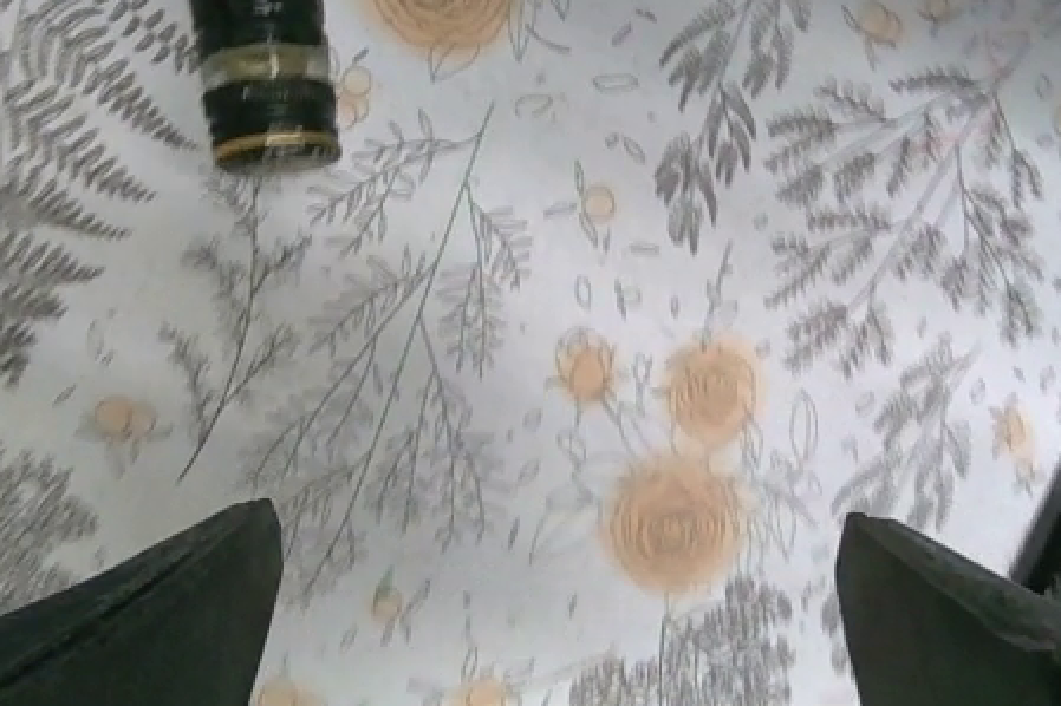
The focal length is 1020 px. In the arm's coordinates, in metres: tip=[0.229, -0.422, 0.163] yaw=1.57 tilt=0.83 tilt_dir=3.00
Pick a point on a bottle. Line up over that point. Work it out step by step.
Bottle: at (270, 1)
Going straight down, the gripper lands at: (490, 450)
Error right in the image ≈ -0.051 m
Error up in the image ≈ 0.103 m
Image right, in the arm's axes = (cos(yaw), sin(yaw)) = (cos(1.57), sin(1.57)) = (0.001, 1.000)
Image up, in the arm's axes = (-sin(yaw), cos(yaw)) = (-1.000, 0.001)
Move = error right × image right + error up × image up = -0.051 × (0.001, 1.000) + 0.103 × (-1.000, 0.001) = (-0.103, -0.051) m
New position = tip + move = (0.229, -0.422) + (-0.103, -0.051) = (0.126, -0.473) m
Length of the move = √((-0.103)² + (-0.051)²) = 0.115 m
Lined up to begin with (within 0.02 m)? 0.115 ≥ 0.02, so no
